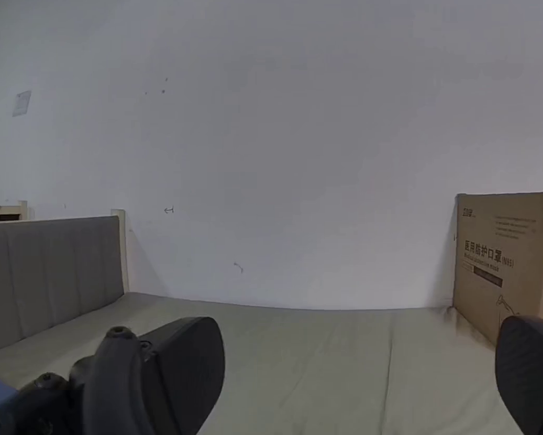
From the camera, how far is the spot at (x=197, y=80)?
4.2 feet
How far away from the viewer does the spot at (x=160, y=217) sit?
4.4 feet
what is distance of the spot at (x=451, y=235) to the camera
3.6 feet
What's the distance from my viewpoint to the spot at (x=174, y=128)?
4.3 feet
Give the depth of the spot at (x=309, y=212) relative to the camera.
4.0 feet
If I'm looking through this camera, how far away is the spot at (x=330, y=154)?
3.9 feet
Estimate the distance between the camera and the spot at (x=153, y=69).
4.3 feet
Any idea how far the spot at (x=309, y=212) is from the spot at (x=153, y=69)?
3.4 feet
